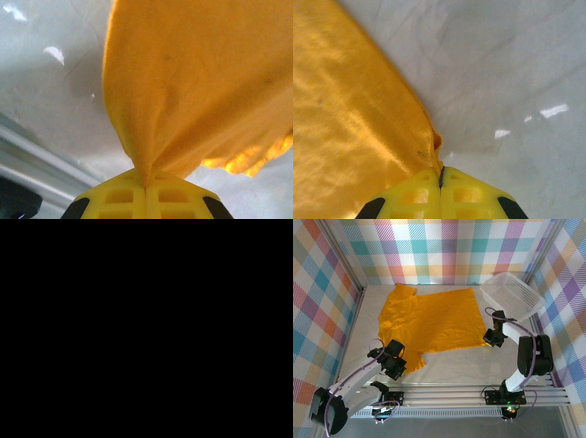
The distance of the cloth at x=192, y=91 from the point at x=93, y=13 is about 6.5 cm.
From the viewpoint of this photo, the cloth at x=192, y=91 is 10.4 cm away.
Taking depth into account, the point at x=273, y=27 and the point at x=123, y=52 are 7.8 cm apart.
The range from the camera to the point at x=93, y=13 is 7.7 cm.
